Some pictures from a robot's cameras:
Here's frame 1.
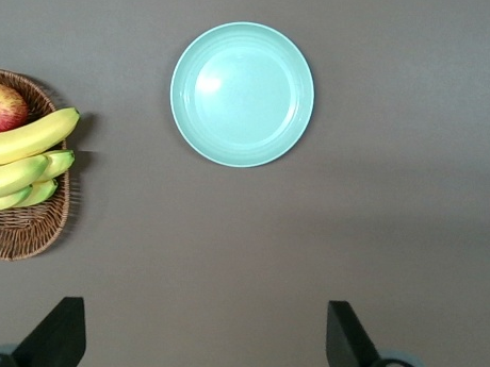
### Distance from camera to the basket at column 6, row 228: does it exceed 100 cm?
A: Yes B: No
B

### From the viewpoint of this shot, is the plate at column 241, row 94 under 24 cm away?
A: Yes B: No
B

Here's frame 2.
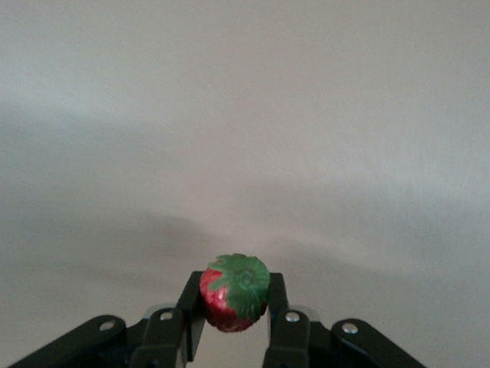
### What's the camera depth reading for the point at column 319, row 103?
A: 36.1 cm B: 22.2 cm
B

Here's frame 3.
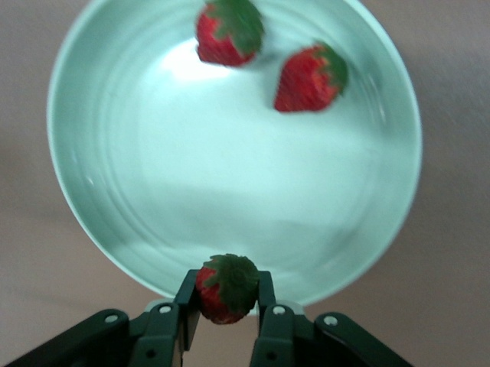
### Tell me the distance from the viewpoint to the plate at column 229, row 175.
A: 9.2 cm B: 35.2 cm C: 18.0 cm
C

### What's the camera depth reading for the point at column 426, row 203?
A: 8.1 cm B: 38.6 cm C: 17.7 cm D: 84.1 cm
C

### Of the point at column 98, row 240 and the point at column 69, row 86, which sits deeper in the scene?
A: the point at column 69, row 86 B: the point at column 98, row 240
B

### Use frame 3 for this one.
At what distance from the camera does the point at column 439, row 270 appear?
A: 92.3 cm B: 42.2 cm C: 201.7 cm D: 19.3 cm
D

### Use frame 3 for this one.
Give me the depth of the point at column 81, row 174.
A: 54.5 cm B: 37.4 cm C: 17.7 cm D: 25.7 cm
C

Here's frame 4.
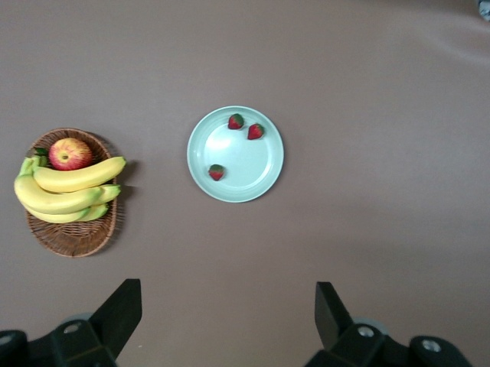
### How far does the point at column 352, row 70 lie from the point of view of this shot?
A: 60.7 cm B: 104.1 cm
A

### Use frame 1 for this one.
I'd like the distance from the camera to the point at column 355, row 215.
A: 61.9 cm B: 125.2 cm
A

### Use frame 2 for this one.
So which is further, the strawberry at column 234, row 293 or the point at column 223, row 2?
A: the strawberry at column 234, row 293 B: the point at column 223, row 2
B

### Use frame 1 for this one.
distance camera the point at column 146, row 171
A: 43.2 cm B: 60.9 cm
B

